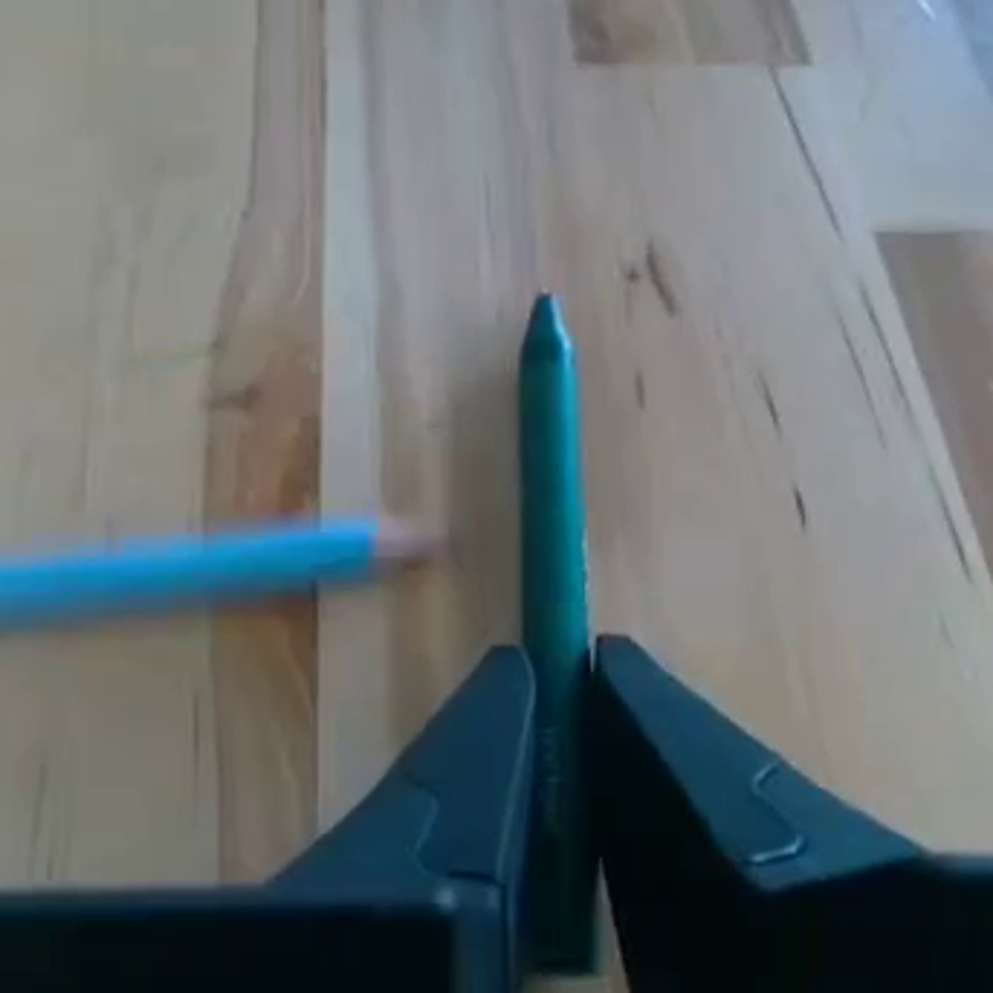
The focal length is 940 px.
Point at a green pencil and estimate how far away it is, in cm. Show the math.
Position in the image: (560, 594)
Edge pixels: (550, 296), (562, 970)
Size in pixels = √((562 - 550)² + (970 - 296)²) = 674 px
Physical size ≈ 6.9 cm
Distance = focal length × physical size / size in pixels = 940 × 6.9 / 674 = 9.6 cm
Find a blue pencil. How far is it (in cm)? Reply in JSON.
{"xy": [143, 574], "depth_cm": 9.2}
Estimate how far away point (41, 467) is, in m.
0.097
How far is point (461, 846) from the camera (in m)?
0.062
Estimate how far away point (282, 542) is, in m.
0.095
